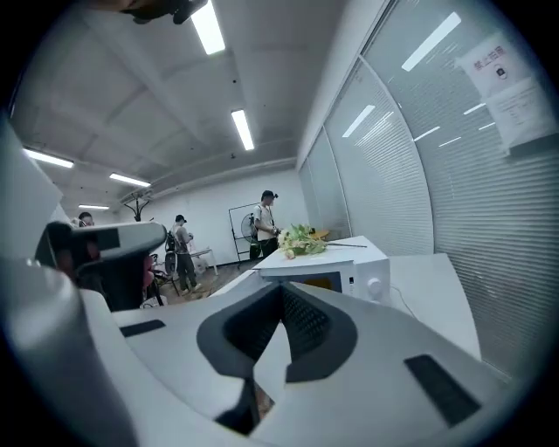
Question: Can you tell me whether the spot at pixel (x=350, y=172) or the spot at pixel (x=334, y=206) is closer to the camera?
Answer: the spot at pixel (x=350, y=172)

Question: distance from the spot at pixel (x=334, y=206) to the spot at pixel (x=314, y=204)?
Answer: 3.5 ft

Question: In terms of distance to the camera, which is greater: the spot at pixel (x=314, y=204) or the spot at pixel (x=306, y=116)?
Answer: the spot at pixel (x=314, y=204)

